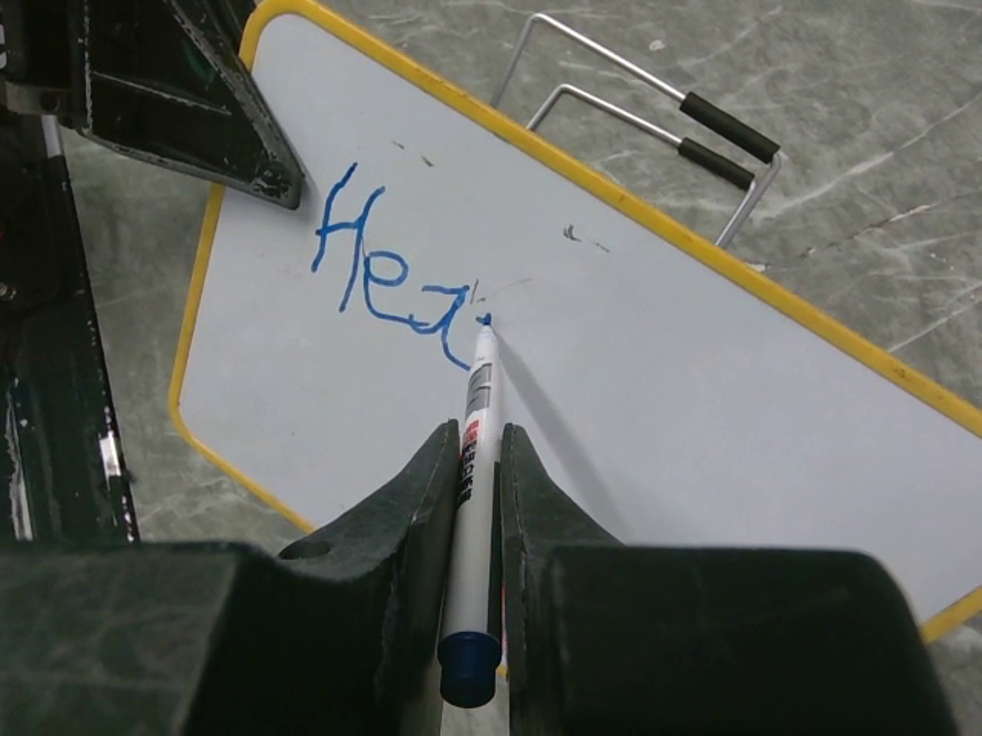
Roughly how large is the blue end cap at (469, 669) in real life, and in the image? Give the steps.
Actual size ≈ 1.0 cm
Opposite edges: (469, 632), (469, 707)
Size in pixels = 707 − 632 = 75 px
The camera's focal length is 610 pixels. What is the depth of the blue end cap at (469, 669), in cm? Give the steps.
Depth = focal length × actual size ÷ size in pixels = 610 × 1.0 ÷ 75 = 8.1 cm
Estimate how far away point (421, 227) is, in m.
0.208
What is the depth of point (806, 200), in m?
0.385
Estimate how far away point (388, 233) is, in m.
0.213
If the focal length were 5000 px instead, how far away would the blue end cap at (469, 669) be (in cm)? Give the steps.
Depth = focal length × actual size ÷ size in pixels = 5000 × 1.0 ÷ 75 = 66.7 cm
